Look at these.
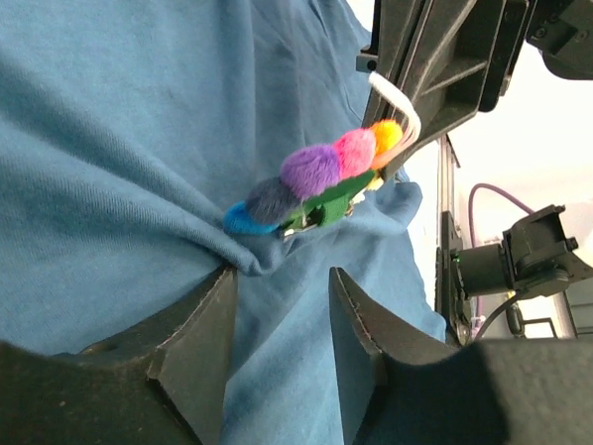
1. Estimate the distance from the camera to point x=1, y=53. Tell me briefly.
Roughly 4.0 inches.
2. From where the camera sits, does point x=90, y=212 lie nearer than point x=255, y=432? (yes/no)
yes
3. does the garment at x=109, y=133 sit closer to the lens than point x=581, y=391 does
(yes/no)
no
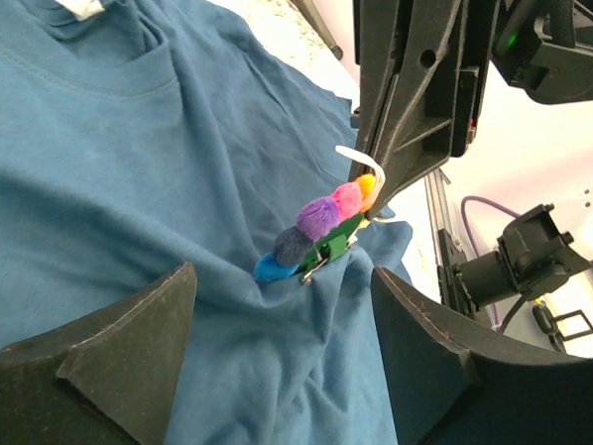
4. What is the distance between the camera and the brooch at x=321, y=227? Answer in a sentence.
That's 6.1 inches.
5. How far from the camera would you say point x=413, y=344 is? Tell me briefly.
3.7 inches or so.
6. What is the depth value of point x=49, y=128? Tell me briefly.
About 6.9 inches.
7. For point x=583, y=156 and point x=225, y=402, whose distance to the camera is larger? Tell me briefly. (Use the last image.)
Probably point x=583, y=156.
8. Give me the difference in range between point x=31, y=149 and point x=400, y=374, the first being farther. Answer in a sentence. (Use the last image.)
My estimate is 2.2 inches.
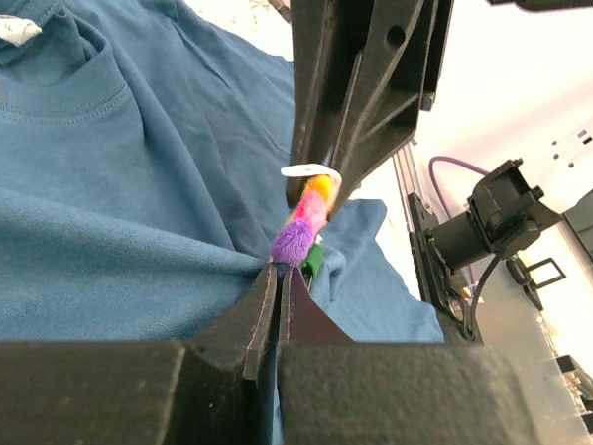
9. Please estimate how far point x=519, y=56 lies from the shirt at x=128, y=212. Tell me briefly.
26.4 inches or so.
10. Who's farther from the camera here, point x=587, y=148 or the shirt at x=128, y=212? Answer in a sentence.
My answer is point x=587, y=148.
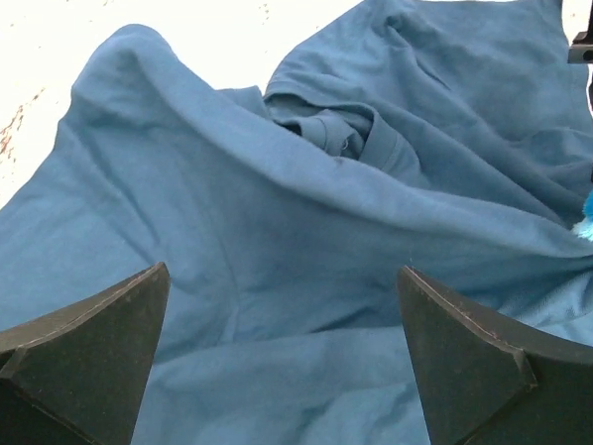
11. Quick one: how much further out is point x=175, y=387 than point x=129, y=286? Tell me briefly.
Roughly 4.8 inches.
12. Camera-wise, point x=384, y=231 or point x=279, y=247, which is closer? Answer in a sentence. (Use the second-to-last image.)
Point x=279, y=247 sits closer.
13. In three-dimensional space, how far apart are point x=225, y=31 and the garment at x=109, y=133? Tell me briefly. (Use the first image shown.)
4.0 inches or so.
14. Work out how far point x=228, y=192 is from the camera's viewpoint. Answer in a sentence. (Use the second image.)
It's roughly 9.2 inches from the lens.
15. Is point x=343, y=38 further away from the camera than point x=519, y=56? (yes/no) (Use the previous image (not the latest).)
no
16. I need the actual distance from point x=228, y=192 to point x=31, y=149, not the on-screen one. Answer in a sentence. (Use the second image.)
The distance is about 4.0 inches.
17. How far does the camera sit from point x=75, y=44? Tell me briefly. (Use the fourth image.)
10.7 inches or so.
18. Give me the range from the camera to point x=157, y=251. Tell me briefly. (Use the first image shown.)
5.1 inches, roughly.
